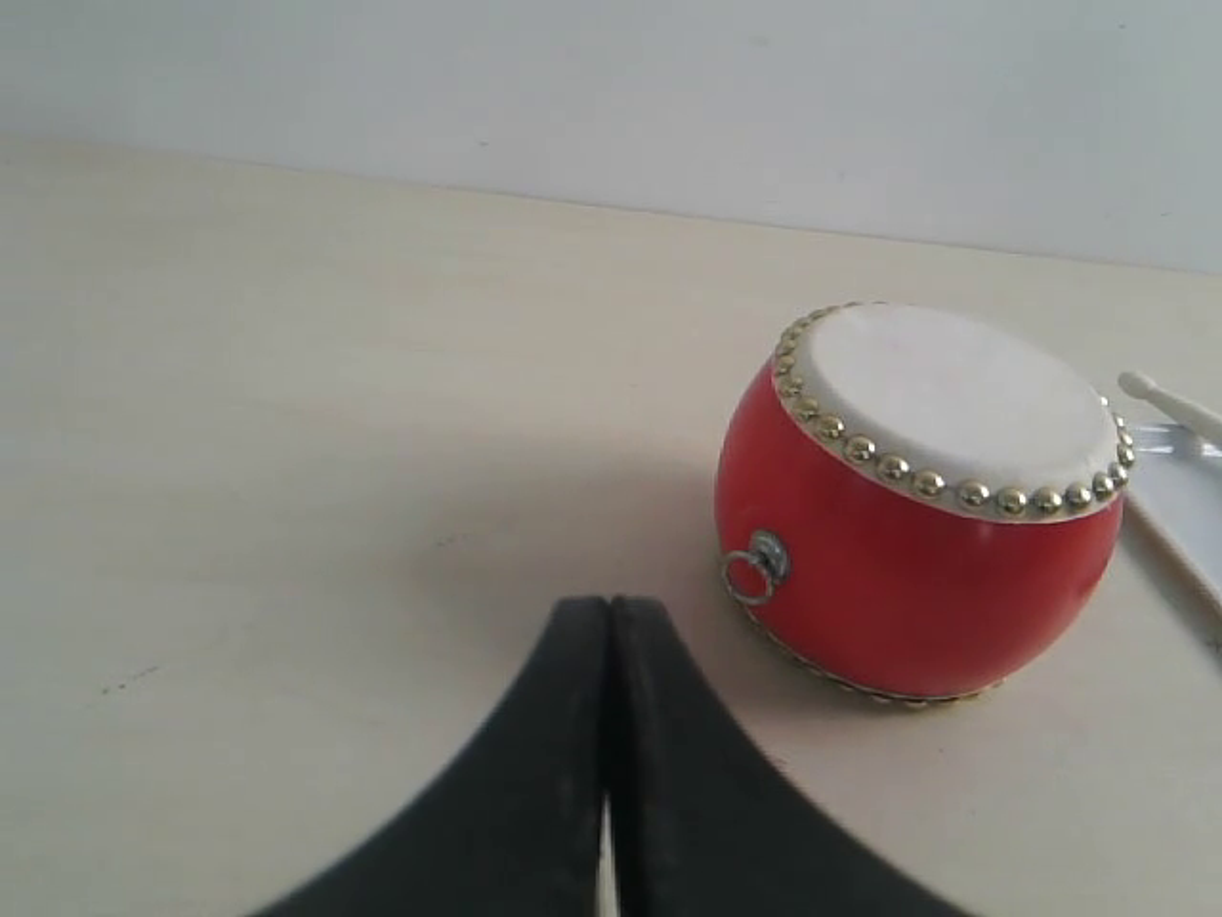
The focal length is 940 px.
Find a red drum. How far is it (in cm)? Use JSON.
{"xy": [927, 505], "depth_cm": 28.3}
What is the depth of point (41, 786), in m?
0.28
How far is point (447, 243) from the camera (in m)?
0.60
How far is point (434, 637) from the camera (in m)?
0.34
